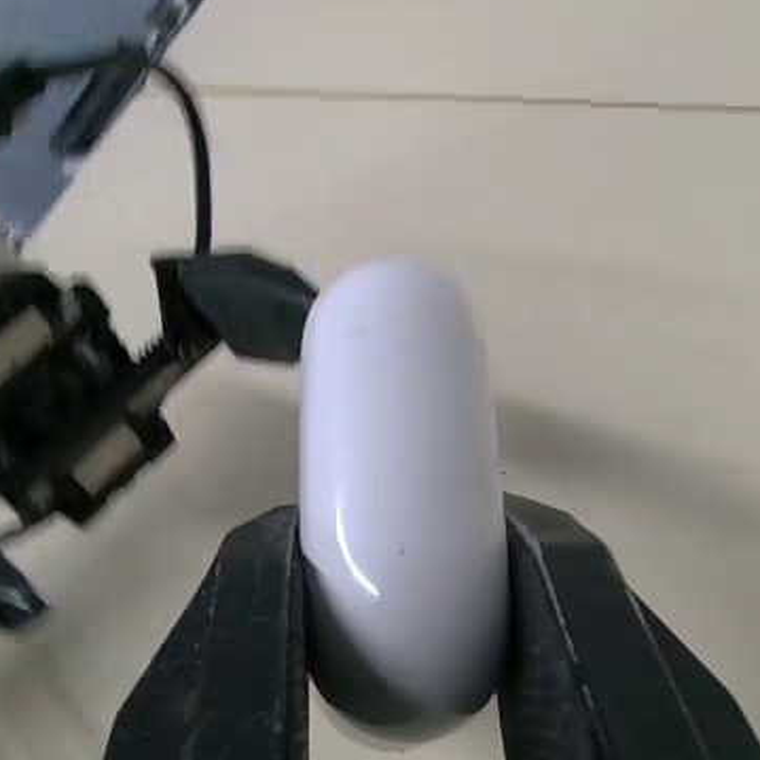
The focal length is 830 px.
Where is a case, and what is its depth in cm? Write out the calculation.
Position in the image: (403, 462)
Endpoints: (299, 510), (499, 491)
Span in the image = sqrt((499 - 299)^2 + (510 - 491)^2) = 201 px
Actual span: about 2.0 cm
Depth = focal length * actual span / span in the image = 830 * 2.0 / 201 = 8.3 cm
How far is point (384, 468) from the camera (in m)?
0.081
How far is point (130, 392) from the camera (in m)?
0.224
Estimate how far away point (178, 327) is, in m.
0.227
